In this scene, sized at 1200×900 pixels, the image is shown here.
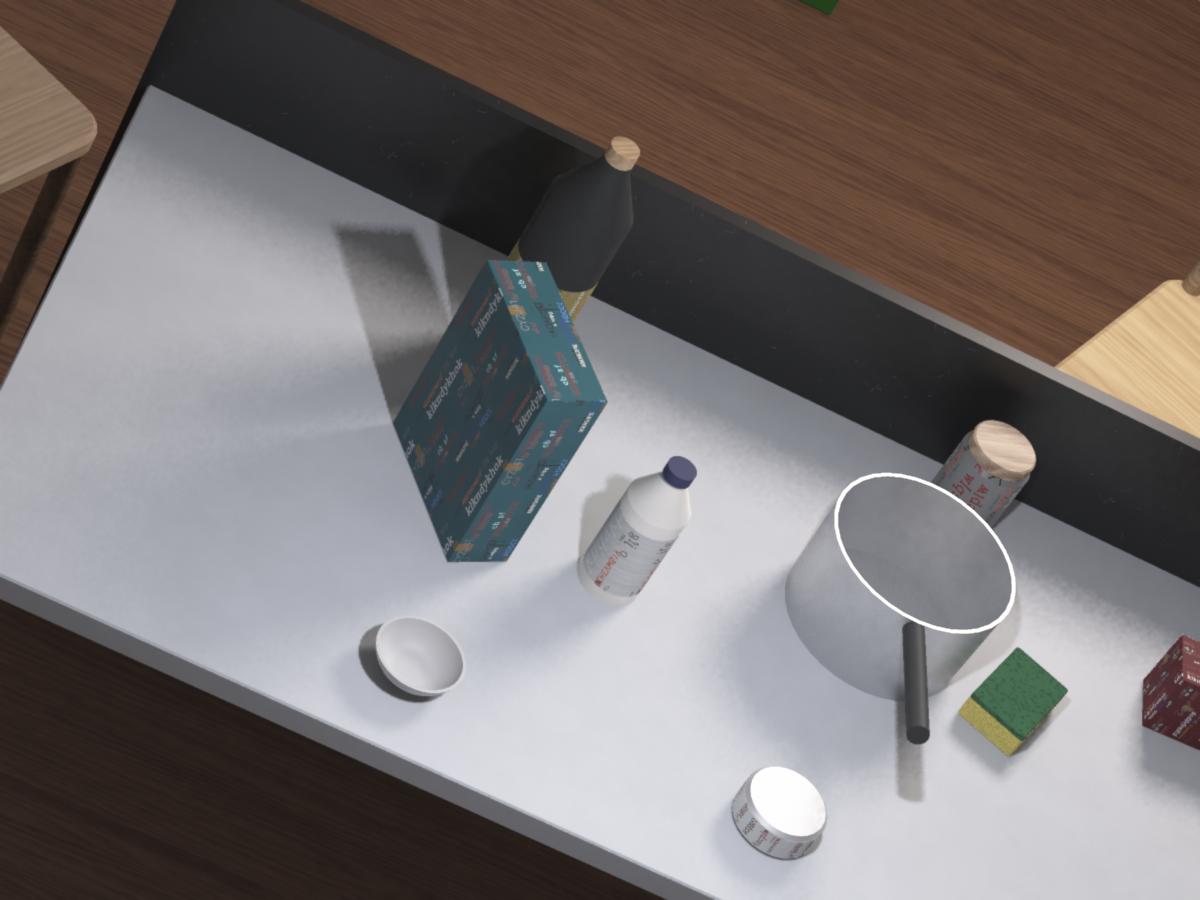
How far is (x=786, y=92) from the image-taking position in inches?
203.85

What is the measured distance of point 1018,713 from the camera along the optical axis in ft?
11.030

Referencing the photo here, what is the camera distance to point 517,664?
10.371 ft

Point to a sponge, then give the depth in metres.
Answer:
(1013,701), 3.371 metres

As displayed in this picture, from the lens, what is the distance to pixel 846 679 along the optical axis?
333.2 centimetres

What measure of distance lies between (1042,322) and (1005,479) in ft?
5.293

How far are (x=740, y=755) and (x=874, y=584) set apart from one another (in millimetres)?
317

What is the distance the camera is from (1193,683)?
3.432 metres

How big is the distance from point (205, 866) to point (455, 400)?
78.9cm

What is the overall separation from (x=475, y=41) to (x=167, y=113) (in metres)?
1.507

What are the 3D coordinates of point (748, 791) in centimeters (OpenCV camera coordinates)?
(13.7, 31.5, 313.1)

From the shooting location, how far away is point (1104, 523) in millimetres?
3637

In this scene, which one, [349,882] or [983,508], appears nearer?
[983,508]

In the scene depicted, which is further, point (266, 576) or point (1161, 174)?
point (1161, 174)

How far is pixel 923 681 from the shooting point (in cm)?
318.1

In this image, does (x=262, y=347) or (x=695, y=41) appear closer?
(x=262, y=347)

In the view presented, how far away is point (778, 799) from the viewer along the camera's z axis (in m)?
3.138

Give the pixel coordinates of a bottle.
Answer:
(638, 534)

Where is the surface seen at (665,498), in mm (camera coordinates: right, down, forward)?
(61, 45, 3182)
